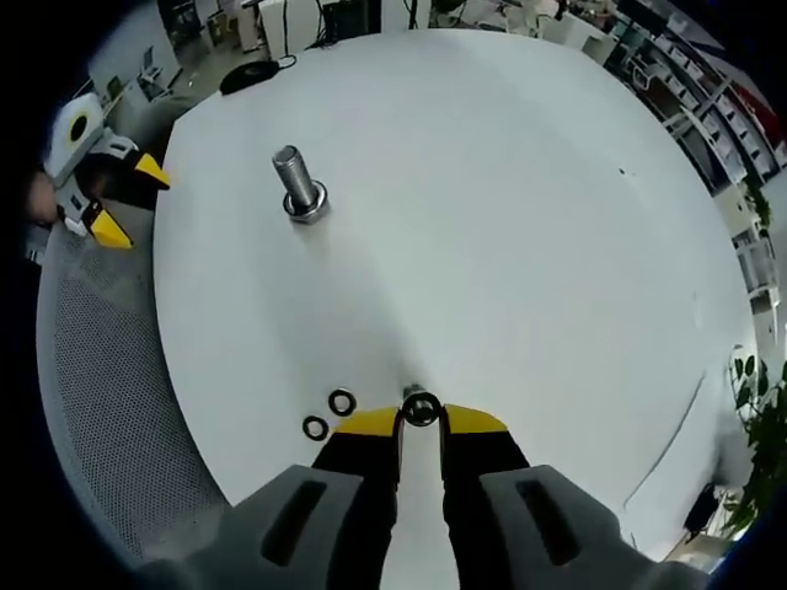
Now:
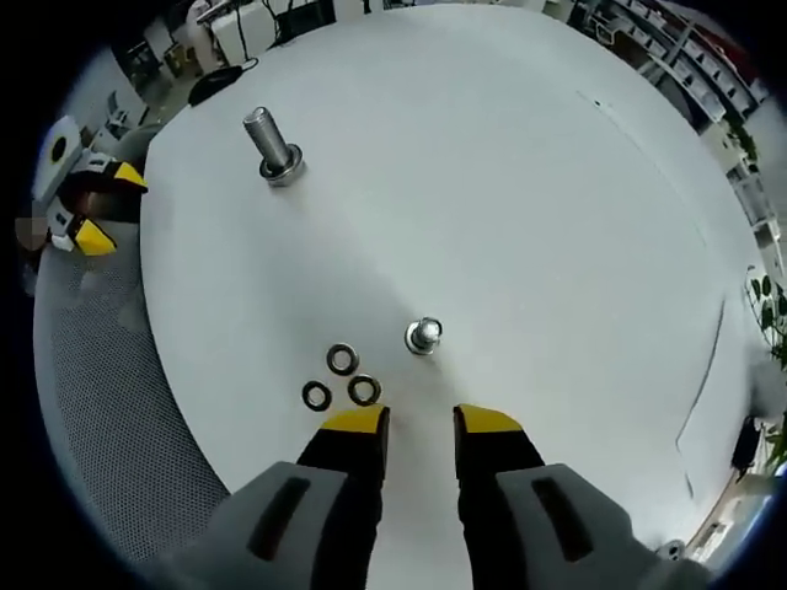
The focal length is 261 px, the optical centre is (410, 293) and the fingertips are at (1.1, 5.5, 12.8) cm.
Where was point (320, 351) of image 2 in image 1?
[323, 389]
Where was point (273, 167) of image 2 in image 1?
[298, 205]
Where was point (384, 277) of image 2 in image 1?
[396, 325]
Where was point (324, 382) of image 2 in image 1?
[322, 419]
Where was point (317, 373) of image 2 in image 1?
[317, 411]
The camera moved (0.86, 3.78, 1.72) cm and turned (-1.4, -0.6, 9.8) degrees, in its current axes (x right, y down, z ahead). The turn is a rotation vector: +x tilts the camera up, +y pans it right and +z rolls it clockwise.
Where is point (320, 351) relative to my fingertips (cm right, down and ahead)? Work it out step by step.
Match in image 1: (323, 389)
Lens distortion: too large to triangulate
Depth ≈ 14.8 cm
Right of the camera ≈ -5.4 cm
Down from the camera ≈ 3.5 cm
Offset = (right, down, depth) − fingertips = (-5.4, 3.5, 14.8) − (1.1, 5.5, 12.8) = (-6.5, -2.0, 2.0) cm
If I closed now, would that point be between the fingertips? no
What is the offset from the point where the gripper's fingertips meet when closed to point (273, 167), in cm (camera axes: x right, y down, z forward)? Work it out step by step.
Match in image 1: (298, 205)
Lens distortion: too large to triangulate
Depth ≈ 16.0 cm
Right of the camera ≈ -10.4 cm
Down from the camera ≈ -9.5 cm
Offset = (right, down, depth) − fingertips = (-10.4, -9.5, 16.0) − (1.1, 5.5, 12.8) = (-11.5, -15.0, 3.2) cm
If I closed now, would that point be between the fingertips? no
